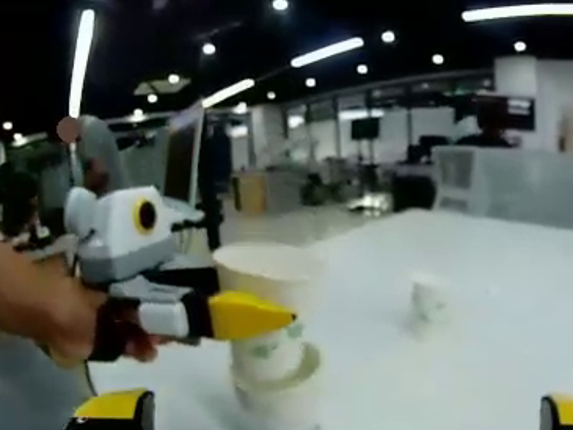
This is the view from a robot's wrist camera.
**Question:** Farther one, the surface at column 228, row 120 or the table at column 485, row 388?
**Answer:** the surface at column 228, row 120

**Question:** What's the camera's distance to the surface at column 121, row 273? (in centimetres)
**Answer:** approximately 21.5 centimetres

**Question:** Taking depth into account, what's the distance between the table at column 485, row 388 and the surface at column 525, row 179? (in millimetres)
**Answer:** approximately 953 millimetres

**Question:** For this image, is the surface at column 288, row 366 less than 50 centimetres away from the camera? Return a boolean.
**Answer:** true

